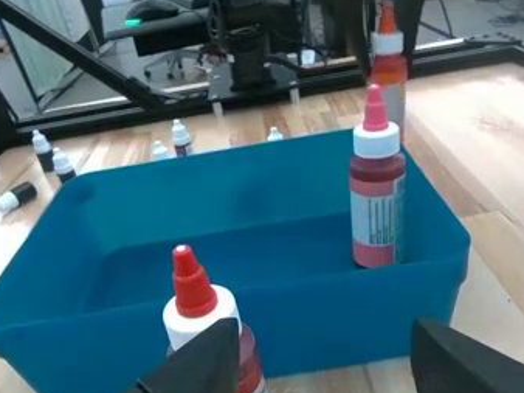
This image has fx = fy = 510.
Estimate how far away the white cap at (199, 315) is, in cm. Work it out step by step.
Real span ≈ 2.5 cm
Edge pixels: (166, 326), (236, 304)
Span in the image = sqrt((236 - 166)^2 + (326 - 304)^2) = 73 px
Distance from the camera = focal length * real span / span in the image = 510 * 2.5 / 73 = 17.5 cm
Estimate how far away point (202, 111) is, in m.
0.716
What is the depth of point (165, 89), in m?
0.748
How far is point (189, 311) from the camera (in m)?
0.174
